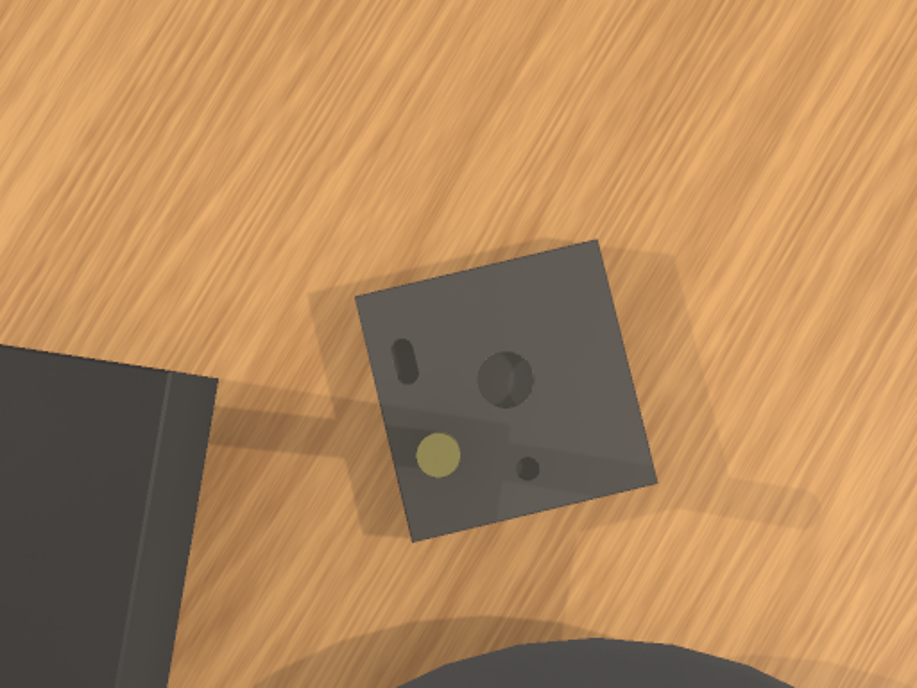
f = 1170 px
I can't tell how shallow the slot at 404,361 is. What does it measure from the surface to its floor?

0.4 centimetres

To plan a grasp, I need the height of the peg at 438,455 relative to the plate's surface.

3.8 centimetres

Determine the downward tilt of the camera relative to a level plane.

86°

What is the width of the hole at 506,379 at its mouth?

1.5 centimetres

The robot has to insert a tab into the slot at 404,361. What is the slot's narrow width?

0.6 centimetres

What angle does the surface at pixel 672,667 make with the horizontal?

25°

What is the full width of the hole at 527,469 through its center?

0.6 centimetres

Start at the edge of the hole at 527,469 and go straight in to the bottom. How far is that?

0.4 centimetres

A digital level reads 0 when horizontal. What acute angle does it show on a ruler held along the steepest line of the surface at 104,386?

0°

